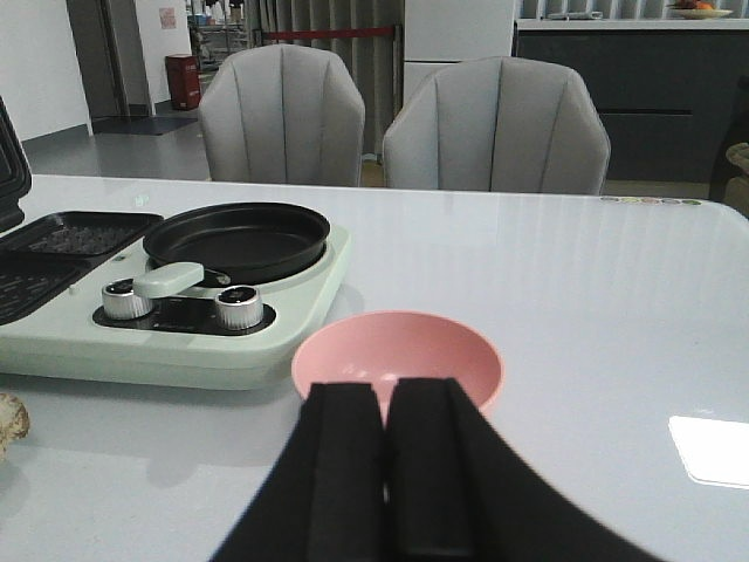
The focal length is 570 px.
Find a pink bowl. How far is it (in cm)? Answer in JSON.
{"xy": [376, 348], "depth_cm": 41.4}
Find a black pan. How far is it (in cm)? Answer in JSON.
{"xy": [246, 242], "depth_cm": 55.8}
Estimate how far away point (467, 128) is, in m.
1.323
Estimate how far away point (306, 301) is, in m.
0.440
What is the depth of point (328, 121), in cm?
175.1
